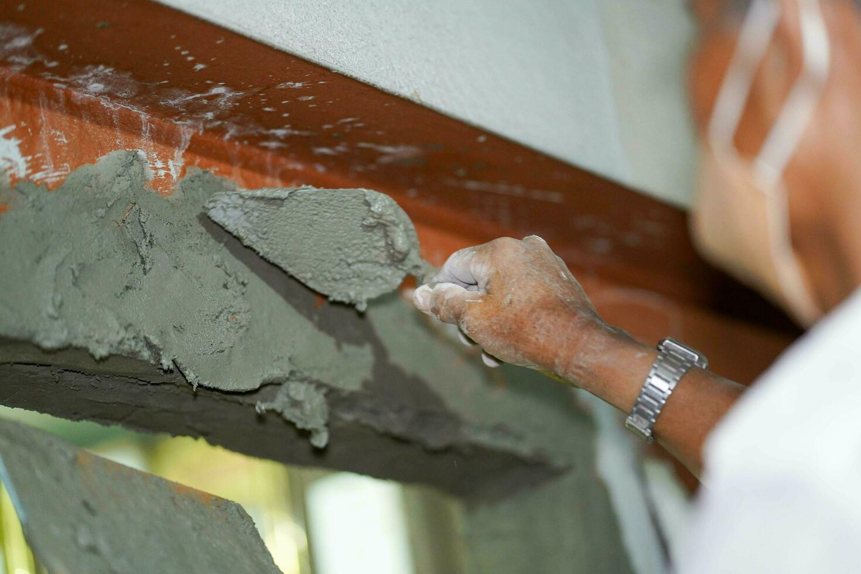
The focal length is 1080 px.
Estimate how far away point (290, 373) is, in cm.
81.8
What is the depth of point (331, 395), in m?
0.854
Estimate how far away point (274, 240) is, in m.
0.775
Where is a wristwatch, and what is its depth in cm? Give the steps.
Location: (661, 385)
Endpoints: (634, 432), (685, 345)
Apparent size = sqrt((685 - 634)^2 + (432 - 345)^2) = 101 px
True size: about 6.5 cm
Depth = focal length * true size / apparent size = 1080 * 6.5 / 101 = 69.5 cm
